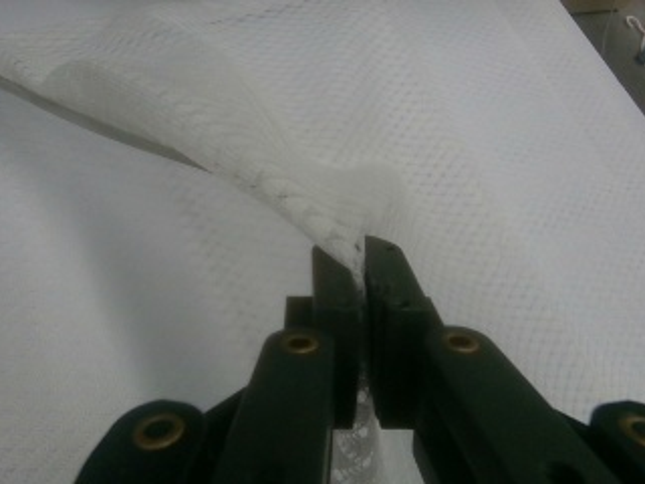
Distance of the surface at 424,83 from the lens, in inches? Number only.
11.0
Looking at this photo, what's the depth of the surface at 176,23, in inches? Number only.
9.3
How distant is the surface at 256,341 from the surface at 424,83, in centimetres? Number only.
19.4
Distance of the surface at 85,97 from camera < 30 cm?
yes
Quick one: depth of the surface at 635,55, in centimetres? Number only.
145.2
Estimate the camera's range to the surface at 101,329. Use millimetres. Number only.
170
